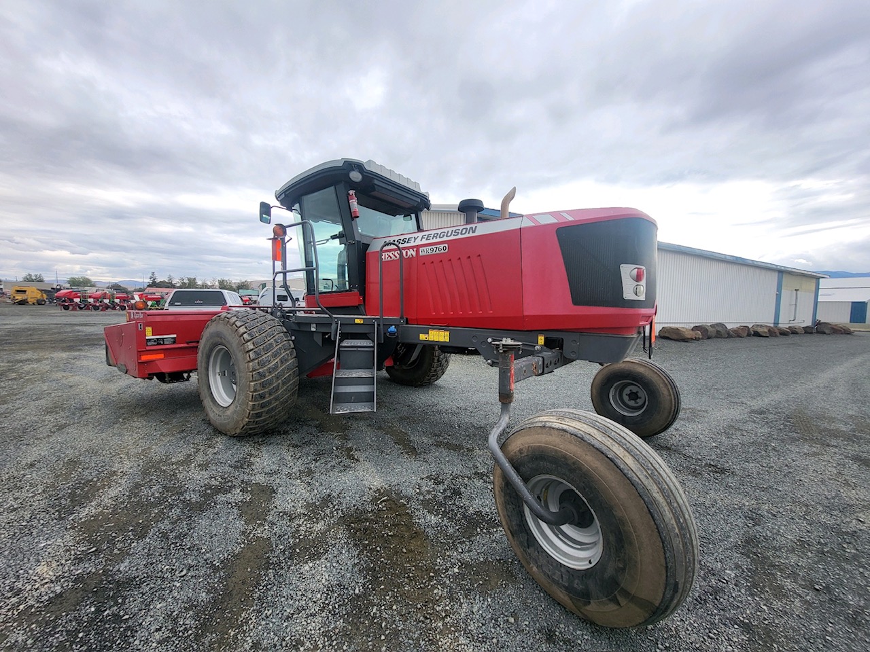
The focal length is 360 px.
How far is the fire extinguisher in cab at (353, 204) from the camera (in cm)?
381.2
